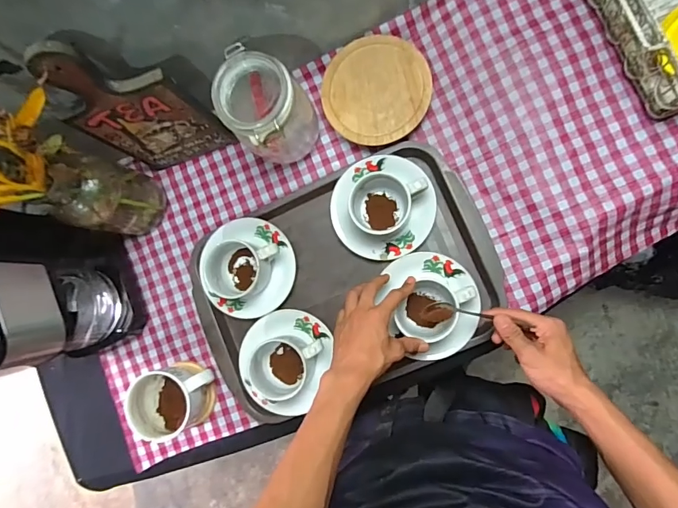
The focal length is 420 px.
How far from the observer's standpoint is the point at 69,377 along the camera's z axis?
0.691 metres

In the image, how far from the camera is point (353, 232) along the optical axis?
0.613m

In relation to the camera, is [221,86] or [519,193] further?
[519,193]

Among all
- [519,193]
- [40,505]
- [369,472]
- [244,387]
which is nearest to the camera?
[369,472]

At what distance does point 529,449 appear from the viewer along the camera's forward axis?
1.316 feet

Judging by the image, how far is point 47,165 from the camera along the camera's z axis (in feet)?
1.576

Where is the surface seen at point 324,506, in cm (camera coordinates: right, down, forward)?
(-1.3, 22.0, 36.8)

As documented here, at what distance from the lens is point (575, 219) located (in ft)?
1.772

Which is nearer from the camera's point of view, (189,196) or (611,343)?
(189,196)

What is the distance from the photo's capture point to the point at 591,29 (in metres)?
0.540

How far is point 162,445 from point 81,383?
176mm

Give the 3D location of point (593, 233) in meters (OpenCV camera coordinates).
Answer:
(0.328, -0.027, 0.540)

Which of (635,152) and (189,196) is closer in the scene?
(635,152)

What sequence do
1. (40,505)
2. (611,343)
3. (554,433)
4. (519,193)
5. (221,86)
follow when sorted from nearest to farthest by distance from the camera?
(554,433) < (221,86) < (519,193) < (611,343) < (40,505)

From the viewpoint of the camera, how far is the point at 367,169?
60.8 cm

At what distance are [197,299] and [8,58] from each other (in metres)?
0.362

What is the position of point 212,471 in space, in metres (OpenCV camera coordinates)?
(-0.390, 0.669, 1.306)

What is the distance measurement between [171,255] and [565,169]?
0.586 m

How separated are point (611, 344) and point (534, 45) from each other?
3.089 feet

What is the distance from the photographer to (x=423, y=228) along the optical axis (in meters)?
0.590

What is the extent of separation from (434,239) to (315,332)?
219mm

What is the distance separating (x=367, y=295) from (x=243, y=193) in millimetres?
276

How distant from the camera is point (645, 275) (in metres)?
1.000
